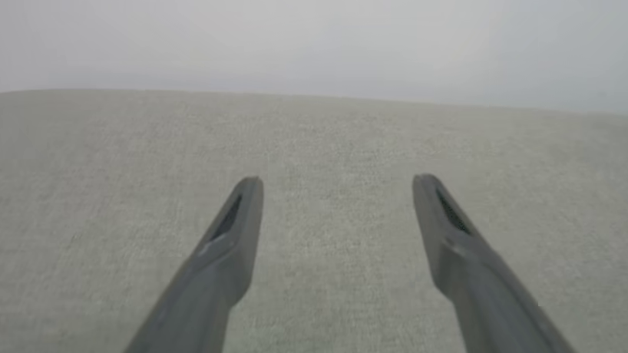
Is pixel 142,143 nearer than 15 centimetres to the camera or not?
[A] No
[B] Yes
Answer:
[A] No
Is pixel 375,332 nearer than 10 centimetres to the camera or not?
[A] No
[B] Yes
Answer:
[A] No
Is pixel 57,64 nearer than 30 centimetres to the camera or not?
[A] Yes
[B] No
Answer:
[B] No
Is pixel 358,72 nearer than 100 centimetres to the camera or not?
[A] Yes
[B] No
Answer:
[A] Yes
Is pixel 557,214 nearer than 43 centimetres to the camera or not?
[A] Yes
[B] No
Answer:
[A] Yes
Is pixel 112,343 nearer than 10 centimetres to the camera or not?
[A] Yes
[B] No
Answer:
[B] No
